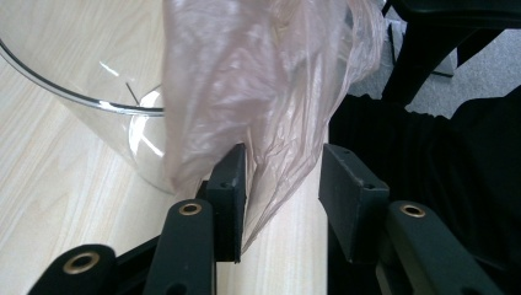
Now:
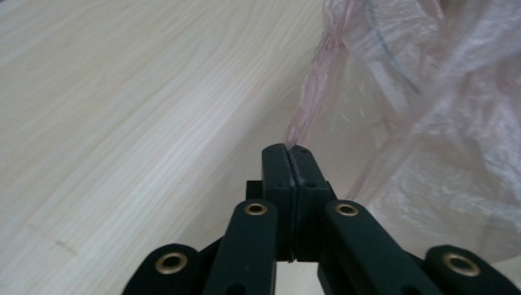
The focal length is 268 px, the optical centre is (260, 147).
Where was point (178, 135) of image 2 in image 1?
out of view
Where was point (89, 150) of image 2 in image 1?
out of view
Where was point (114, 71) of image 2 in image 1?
out of view
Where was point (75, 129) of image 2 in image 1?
out of view
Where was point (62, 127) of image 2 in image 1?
out of view
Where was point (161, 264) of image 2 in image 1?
on the gripper
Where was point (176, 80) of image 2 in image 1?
out of view
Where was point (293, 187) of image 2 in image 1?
on the gripper
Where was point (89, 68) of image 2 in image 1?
out of view
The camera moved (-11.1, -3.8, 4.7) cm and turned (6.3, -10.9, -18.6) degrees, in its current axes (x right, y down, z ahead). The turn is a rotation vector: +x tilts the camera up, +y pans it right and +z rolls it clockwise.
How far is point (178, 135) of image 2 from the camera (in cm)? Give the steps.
In image 1: out of view, so can't triangulate
Depth ≈ 24.6 cm
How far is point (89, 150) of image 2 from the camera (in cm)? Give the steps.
In image 1: out of view, so can't triangulate
Depth ≈ 23.1 cm
